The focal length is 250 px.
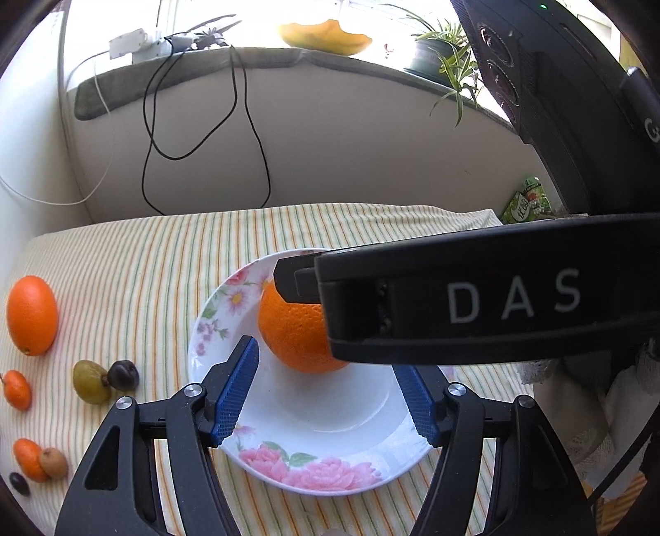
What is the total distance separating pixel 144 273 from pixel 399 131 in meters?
0.490

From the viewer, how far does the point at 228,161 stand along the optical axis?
0.405 meters

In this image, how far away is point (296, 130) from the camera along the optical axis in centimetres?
39.7

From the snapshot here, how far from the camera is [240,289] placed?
0.583 ft

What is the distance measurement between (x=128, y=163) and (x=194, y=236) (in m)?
0.291

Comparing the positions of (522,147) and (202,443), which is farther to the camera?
(522,147)

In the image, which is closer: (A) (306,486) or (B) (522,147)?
(A) (306,486)

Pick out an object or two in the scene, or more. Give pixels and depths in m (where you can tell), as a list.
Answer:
- plate (313, 474): 0.106 m
- green packet (528, 202): 0.588 m
- potted plant (445, 53)

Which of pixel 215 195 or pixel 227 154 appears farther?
pixel 215 195

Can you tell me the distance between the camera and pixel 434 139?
460 millimetres

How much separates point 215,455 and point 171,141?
44.7 centimetres

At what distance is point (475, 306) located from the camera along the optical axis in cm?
3.7

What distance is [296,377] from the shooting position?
0.164 meters

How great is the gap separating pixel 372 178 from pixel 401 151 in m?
0.088

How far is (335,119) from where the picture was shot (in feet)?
1.298

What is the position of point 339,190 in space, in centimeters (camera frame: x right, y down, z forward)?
(3.2, -17.8, 52.0)

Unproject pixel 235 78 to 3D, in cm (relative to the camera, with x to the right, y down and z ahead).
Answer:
(-13.9, -30.6, 29.0)

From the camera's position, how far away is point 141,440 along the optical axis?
1.98 inches
